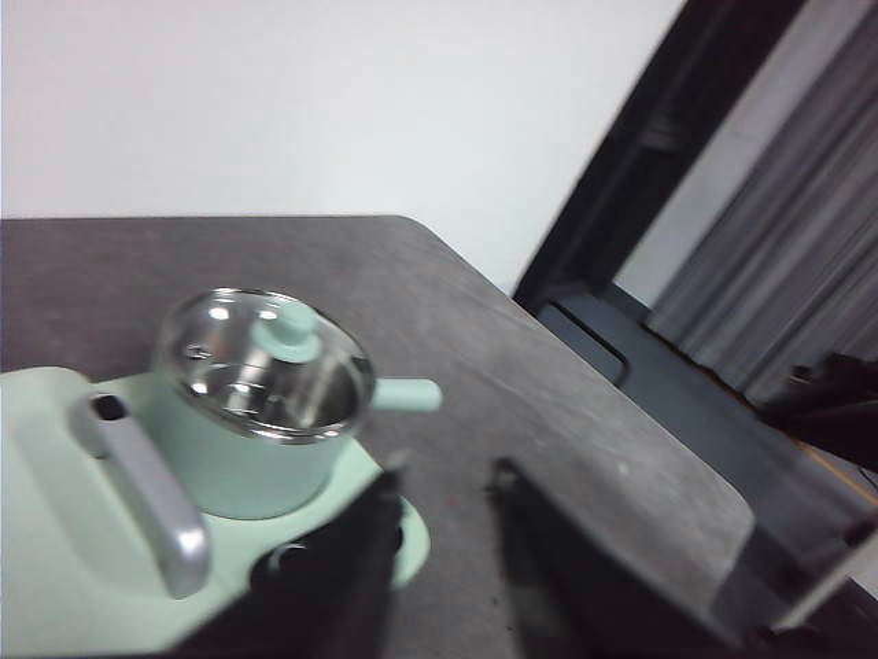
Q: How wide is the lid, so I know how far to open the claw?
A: 0.105 m
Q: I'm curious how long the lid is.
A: 0.154 m
